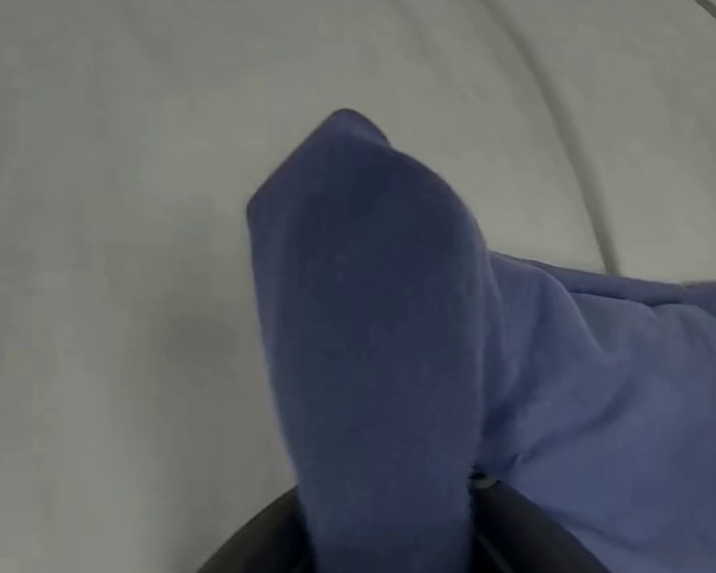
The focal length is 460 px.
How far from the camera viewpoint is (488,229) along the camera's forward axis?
8.21 inches

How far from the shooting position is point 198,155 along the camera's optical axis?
0.726 ft

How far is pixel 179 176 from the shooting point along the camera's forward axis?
217mm

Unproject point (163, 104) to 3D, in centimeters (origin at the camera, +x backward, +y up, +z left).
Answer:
(-23.3, 9.9, 11.1)

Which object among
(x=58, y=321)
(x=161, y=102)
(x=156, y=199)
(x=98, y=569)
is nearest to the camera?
(x=98, y=569)

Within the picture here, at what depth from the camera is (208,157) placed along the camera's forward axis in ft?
0.725

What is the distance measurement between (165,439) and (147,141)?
5.94 inches

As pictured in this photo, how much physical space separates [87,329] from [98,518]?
83 mm

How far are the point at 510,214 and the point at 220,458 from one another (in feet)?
0.553

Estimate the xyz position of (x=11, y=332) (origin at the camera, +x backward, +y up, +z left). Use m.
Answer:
(-0.188, -0.026, 0.169)

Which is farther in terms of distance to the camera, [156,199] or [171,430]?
[156,199]

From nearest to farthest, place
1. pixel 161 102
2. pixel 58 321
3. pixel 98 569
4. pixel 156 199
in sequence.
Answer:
pixel 98 569, pixel 58 321, pixel 156 199, pixel 161 102

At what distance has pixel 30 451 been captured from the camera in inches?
6.70

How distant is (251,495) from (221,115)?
18.5 centimetres

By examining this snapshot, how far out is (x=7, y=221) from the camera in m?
0.208

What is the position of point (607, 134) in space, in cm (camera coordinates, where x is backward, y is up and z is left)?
(-23.2, 8.6, -14.3)

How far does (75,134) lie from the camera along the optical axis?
22.7cm

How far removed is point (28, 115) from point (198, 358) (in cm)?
20.1

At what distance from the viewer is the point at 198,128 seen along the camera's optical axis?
228 millimetres

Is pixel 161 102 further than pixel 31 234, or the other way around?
pixel 161 102

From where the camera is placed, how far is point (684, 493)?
0.517ft

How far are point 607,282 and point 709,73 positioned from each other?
23.2 cm

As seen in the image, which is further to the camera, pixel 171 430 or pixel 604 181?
pixel 604 181
